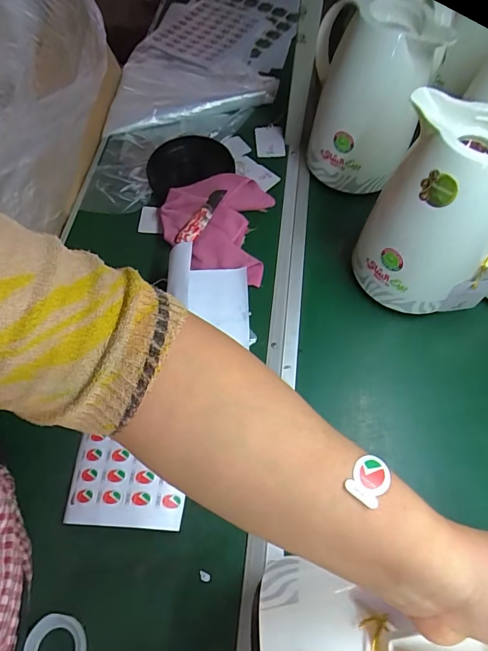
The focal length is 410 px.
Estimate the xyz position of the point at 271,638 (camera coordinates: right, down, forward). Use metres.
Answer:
(0.020, 0.222, 0.287)

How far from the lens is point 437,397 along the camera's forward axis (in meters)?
0.55

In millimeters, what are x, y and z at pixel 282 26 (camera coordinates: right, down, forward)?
(88, -679, 939)

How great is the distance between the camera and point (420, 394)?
0.55m

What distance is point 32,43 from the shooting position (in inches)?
22.73

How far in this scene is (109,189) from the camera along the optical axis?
2.245ft

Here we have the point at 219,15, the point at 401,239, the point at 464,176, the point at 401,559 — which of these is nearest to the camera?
the point at 401,559

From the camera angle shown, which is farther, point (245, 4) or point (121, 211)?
point (245, 4)

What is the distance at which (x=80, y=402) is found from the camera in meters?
0.22

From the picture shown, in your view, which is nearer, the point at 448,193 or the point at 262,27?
the point at 448,193

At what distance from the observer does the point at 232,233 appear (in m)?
0.63

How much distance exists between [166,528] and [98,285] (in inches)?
12.32

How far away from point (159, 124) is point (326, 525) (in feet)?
2.45

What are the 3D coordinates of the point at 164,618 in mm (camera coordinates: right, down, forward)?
(-80, 296, 409)

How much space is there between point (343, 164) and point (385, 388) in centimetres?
35.5

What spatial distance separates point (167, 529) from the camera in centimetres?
42.9

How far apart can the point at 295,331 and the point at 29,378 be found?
422 mm

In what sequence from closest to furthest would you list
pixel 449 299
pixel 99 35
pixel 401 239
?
1. pixel 401 239
2. pixel 449 299
3. pixel 99 35

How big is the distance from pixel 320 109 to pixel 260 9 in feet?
1.69

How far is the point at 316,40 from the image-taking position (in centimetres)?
63.6

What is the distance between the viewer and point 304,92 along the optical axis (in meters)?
0.69

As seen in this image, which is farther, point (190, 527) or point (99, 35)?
point (99, 35)

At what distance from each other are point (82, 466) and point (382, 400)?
38.5 cm
